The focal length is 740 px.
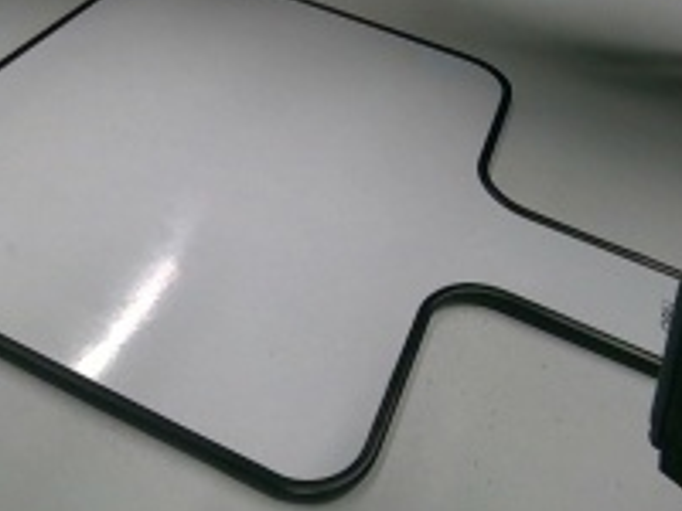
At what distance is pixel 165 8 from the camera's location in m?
0.285

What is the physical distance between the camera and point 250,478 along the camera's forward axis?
0.525 ft

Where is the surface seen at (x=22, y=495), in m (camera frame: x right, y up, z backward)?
(-0.067, -0.050, -0.147)

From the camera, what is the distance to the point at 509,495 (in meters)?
0.176

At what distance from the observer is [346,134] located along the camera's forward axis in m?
0.252

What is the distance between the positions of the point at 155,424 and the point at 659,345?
0.139 meters

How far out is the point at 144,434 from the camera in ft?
0.534

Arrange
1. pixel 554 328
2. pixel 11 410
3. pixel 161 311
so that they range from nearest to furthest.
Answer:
pixel 11 410, pixel 161 311, pixel 554 328

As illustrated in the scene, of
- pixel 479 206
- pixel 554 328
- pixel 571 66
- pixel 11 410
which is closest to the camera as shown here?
pixel 11 410

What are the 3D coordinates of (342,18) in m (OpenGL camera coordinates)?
(0.000, 0.097, -0.307)

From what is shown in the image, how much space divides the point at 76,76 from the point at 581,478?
194mm

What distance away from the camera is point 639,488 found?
7.35 inches

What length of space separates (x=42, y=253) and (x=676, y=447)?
0.501ft

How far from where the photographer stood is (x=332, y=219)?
0.727ft

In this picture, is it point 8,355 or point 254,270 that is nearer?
point 8,355

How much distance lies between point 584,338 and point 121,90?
16.3 centimetres

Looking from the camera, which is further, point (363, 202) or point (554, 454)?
point (363, 202)

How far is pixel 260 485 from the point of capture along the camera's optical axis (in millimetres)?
160

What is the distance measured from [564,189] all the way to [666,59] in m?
0.124

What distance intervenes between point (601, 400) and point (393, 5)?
0.652ft

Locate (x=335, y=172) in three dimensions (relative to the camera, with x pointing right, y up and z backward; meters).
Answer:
(-0.002, 0.027, -0.238)

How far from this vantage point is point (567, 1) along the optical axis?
36.6cm

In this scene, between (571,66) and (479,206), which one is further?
(571,66)
